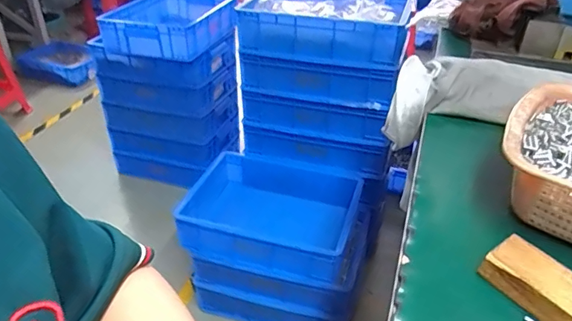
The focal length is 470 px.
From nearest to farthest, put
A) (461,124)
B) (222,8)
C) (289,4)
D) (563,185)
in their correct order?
1. (563,185)
2. (461,124)
3. (289,4)
4. (222,8)

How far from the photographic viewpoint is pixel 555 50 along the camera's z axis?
2.439ft

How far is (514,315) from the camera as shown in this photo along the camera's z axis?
34.6 centimetres

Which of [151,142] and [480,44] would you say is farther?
[151,142]

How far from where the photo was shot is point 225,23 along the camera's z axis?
150.7 cm

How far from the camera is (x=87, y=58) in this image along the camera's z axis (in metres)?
2.469

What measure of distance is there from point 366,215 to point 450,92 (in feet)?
2.283

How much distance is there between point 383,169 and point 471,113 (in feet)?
2.008

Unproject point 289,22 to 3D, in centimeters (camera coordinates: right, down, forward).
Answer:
(0.7, -32.2, 108.4)

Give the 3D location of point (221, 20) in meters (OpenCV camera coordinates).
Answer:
(-0.207, -0.453, 1.499)

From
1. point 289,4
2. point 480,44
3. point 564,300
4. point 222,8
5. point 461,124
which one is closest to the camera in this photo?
point 564,300

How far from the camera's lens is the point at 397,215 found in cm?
143.1

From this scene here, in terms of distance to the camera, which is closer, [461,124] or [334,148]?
[461,124]

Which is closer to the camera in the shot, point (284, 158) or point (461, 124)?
point (461, 124)

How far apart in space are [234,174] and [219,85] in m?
0.394

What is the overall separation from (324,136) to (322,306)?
0.420 metres

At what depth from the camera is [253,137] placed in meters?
1.288

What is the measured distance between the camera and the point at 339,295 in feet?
3.472

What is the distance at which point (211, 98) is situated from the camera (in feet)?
5.030

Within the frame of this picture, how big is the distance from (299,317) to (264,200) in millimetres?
321

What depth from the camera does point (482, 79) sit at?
0.600m

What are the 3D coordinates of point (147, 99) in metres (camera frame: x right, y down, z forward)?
(-0.439, -0.195, 1.482)

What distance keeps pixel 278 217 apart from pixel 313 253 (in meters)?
0.198
